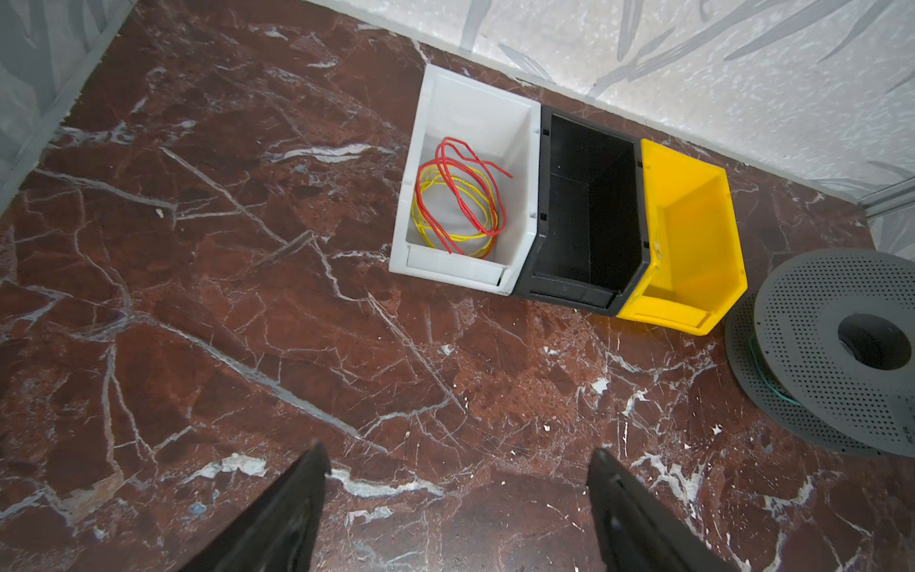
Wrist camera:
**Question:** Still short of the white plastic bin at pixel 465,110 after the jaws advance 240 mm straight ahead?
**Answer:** yep

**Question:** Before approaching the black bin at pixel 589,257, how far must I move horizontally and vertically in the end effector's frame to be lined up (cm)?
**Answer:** right: 16.5 / down: 5.7

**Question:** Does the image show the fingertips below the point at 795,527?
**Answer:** nope

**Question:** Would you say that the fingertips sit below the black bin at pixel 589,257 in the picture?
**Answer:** yep

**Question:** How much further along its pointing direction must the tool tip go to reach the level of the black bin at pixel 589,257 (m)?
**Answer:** 0.296

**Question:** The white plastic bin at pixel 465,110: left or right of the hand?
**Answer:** right

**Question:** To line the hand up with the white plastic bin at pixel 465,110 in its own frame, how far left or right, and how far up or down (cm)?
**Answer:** right: 1.5 / up: 9.0

